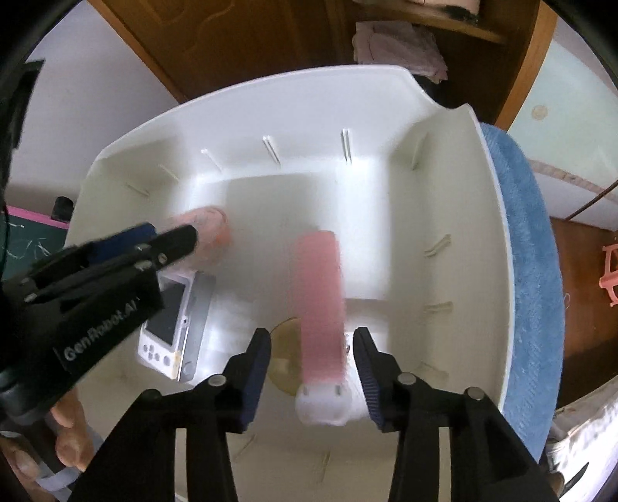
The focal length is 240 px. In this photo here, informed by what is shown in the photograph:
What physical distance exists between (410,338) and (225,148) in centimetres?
20.0

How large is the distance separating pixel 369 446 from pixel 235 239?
189 millimetres

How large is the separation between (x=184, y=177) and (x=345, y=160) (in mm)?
161

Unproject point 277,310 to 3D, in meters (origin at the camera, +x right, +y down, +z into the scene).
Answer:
(-0.025, 0.027, 0.166)

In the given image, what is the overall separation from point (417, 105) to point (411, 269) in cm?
10.9

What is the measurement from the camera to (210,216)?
164mm

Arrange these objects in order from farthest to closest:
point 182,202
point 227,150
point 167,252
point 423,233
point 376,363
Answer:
1. point 182,202
2. point 227,150
3. point 423,233
4. point 167,252
5. point 376,363

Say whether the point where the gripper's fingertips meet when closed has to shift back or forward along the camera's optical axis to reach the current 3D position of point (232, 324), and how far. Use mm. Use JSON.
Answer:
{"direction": "forward", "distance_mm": 42}

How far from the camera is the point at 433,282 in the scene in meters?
0.137

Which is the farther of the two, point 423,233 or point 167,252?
point 423,233

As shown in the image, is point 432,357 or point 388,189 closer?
point 432,357

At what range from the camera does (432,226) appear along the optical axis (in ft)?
0.461

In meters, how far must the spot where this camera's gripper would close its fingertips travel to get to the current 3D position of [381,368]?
0.052

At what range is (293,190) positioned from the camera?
0.597ft

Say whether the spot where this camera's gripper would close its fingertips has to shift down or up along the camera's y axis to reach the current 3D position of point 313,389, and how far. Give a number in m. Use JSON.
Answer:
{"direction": "down", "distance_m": 0.022}

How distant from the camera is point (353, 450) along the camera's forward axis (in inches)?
5.28

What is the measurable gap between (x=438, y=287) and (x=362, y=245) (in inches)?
2.36

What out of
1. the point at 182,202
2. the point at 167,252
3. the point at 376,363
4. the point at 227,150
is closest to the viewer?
the point at 376,363

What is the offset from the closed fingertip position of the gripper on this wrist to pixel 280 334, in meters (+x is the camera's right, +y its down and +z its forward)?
(-0.021, 0.002, 0.016)

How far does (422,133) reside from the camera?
4.99 inches

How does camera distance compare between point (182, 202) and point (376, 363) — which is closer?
point (376, 363)

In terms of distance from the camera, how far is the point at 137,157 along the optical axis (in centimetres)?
16.3

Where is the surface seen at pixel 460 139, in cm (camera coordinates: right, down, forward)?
(7.4, -6.7, 8.9)

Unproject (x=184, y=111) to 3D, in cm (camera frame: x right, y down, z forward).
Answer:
(-9.0, -11.4, 12.2)

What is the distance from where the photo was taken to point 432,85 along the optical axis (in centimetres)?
49.0

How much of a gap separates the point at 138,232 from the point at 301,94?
13.9 cm

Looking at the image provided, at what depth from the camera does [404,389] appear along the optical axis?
0.071 m
